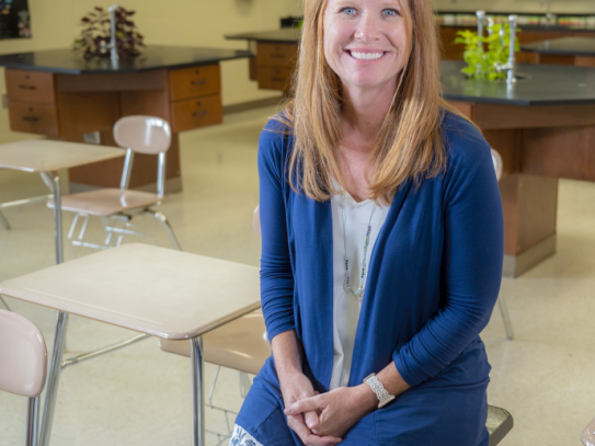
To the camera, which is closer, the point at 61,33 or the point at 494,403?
the point at 494,403

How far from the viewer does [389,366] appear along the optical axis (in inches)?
59.2

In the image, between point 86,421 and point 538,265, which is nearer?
point 86,421

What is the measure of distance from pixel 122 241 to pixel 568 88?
8.42 feet

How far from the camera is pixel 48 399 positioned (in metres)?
2.22

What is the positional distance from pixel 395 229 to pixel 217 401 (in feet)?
5.43

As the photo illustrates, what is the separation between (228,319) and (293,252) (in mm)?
367

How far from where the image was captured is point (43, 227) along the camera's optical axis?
16.7ft

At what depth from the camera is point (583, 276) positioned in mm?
4061

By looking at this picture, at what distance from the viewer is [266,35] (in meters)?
7.55

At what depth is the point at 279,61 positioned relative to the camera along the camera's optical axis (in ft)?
24.5

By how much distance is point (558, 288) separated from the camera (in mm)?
3908

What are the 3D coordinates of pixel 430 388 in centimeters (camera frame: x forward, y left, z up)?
(151, -24, -30)

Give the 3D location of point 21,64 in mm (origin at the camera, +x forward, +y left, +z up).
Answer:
(5164, 1655, 958)

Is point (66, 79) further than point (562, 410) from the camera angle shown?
Yes

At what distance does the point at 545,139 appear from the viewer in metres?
3.93

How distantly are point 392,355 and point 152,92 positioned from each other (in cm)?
415

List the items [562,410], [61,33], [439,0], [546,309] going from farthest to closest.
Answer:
[439,0] → [61,33] → [546,309] → [562,410]

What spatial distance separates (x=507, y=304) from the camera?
3.77 m

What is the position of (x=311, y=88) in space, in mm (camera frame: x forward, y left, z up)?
(1591, -28, 257)

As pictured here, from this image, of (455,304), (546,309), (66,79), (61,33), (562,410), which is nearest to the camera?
(455,304)

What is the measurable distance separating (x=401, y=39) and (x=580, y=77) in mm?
3054

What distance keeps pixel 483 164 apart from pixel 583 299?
252 centimetres
